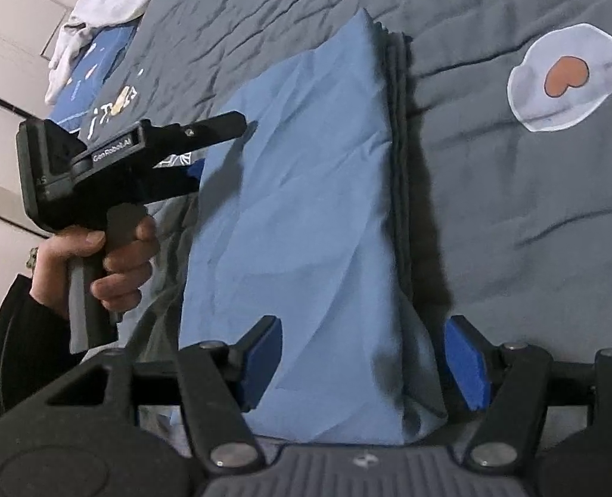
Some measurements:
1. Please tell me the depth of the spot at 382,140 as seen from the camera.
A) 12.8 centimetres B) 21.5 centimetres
B)
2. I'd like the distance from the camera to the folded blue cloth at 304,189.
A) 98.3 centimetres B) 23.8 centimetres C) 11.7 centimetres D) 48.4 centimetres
B)
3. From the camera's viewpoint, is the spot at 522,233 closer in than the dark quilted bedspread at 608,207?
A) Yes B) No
B)
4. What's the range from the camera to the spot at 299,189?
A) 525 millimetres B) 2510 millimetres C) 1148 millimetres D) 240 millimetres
D)
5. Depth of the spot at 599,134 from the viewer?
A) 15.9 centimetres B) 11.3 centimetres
A)
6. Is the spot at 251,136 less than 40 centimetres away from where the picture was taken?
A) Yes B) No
A)
